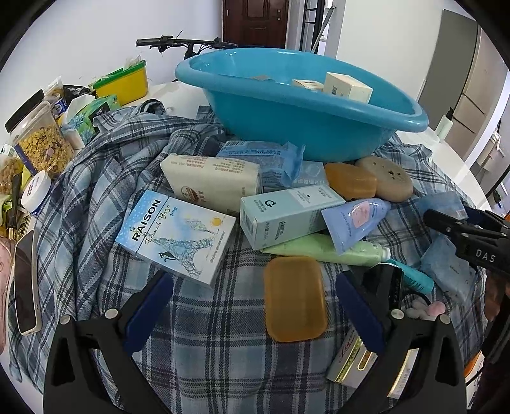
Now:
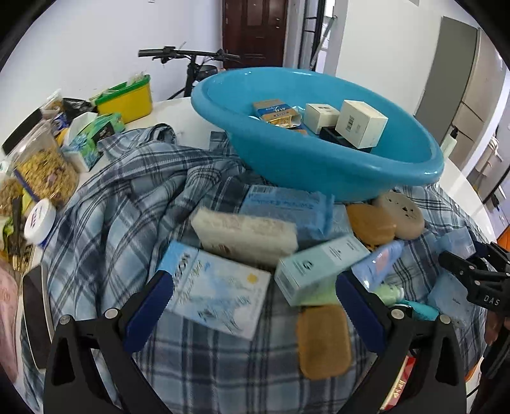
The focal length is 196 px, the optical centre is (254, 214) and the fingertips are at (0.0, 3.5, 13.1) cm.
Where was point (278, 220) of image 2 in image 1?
[241, 160]
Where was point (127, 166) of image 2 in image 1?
[116, 132]
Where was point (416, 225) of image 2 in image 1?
[403, 188]
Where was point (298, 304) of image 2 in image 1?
[262, 249]
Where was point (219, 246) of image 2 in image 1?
[187, 190]
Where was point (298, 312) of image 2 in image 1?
[266, 263]
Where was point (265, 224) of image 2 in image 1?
[227, 162]
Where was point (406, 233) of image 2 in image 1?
[392, 194]
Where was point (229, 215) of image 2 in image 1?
[194, 156]
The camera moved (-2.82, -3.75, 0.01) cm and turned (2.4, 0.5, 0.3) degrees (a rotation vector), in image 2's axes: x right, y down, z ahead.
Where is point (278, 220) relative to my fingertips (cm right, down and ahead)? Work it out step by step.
In image 1: (241, 160)
Lens distortion: small
Without the rotation = (241, 160) rotated by (-2.4, -0.5, -0.3) degrees = (239, 169)
Disparity in y = 169 - 220 = -51 px
Pixels from centre = 169 - 214 = -45 px
Depth = (focal length * move down - pixels from centre * move ahead) / disparity = (196 * (-3.75) - (-45) * 0.01) / (-51) = (-735 - (-0.45)) / (-51) = -734.55 / (-51) = 14.4 cm
Right of the camera = (x - centre x) * depth / focal length = (278 - 254) * 14.4 / 196 = 1.8 cm
Down from the camera = (y - centre y) * depth / focal length = (220 - 214) * 14.4 / 196 = 0.4 cm
From the fingertips = (right, down, depth) - fingertips = (1.8, 0.4, 14.4) - (0.0, 3.5, 13.1) = (1.8, -3.1, 1.3) cm
Between the fingers? no
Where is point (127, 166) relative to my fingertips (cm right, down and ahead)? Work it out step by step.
In image 1: (116, 132)
Lens distortion: too large to triangulate
Depth by eye ~ 18.3 cm
Right of the camera ~ -14.4 cm
Down from the camera ~ -5.5 cm
From the fingertips = (right, down, depth) - fingertips = (-14.4, -5.5, 18.3) - (0.0, 3.5, 13.1) = (-14.4, -9.0, 5.2) cm
Between the fingers? no
